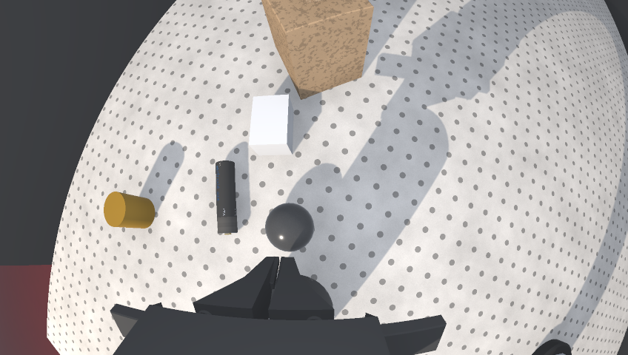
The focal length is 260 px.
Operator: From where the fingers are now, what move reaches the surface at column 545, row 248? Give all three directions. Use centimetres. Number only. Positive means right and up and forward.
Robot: 28.0, -5.0, 5.3
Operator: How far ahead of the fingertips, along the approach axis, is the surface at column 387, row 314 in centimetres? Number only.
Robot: 5.1
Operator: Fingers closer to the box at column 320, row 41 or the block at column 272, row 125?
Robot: block
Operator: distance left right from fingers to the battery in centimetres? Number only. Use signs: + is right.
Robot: -5.7
